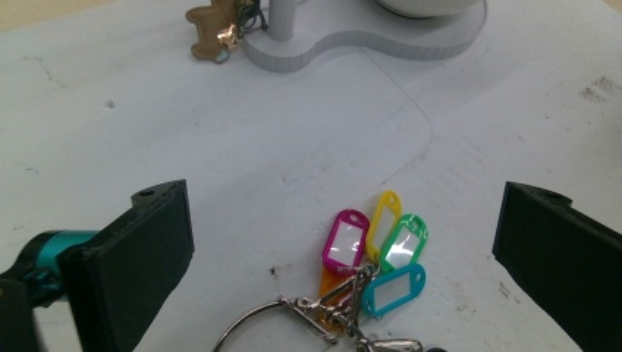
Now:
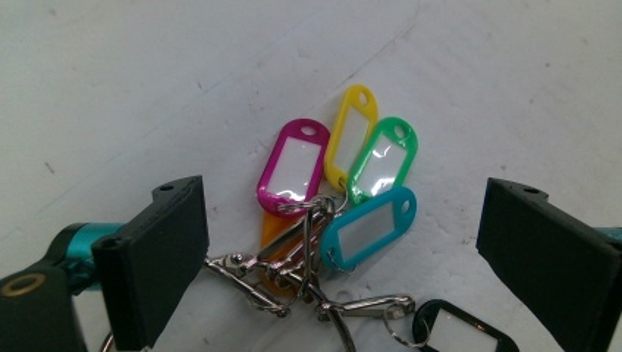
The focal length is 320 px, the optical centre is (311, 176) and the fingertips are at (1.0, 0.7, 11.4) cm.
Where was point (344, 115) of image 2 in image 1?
[380, 210]
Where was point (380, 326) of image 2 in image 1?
out of view
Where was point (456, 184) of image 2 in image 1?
[454, 265]
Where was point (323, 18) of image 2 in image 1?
[367, 140]
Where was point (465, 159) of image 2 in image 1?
[461, 248]
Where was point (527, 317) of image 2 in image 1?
out of view
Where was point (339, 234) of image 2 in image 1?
[374, 291]
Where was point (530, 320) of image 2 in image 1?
out of view
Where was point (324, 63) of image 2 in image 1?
[366, 172]
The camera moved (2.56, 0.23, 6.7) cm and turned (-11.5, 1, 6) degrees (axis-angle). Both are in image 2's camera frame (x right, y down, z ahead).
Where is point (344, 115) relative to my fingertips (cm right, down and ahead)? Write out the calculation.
In image 1: (380, 210)
Lens distortion: small
Corrected for the turn = (380, 210) rotated by (11.5, -1, -6) degrees = (374, 139)
Disparity in x = 374 - 344 = 30 px
Pixels from centre = 374 - 311 = 63 px
Depth = (focal length × move right - pixels from centre × move ahead) / disparity = (320 × 2.56 - 63 × 6.7) / 30 = (819.2 - 422.1) / 30 = 397.1 / 30 = 13.2 cm
Right of the camera = (x - centre x) × depth / focal length = (344 - 311) × 13.2 / 320 = 1.4 cm
Down from the camera = (y - centre y) × depth / focal length = (115 - 176) × 13.2 / 320 = -2.5 cm
Offset = (right, down, depth) - fingertips = (1.4, -2.5, 13.2) - (1.0, 0.7, 11.4) = (0.4, -3.2, 1.8) cm
Is that point where the fingertips would close? no
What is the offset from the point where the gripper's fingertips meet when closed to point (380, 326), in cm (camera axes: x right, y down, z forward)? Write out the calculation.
In image 1: out of view, so can't triangulate
Depth by eye ≈ 12.2 cm
Right of the camera = (x - centre x) × depth / focal length = (380 - 311) × 12.2 / 320 = 2.6 cm
Down from the camera = (y - centre y) × depth / focal length = (326 - 176) × 12.2 / 320 = 5.7 cm
Offset = (right, down, depth) - fingertips = (2.6, 5.7, 12.2) - (1.0, 0.7, 11.4) = (1.6, 5.0, 0.8) cm
Is that point where the fingertips would close? no
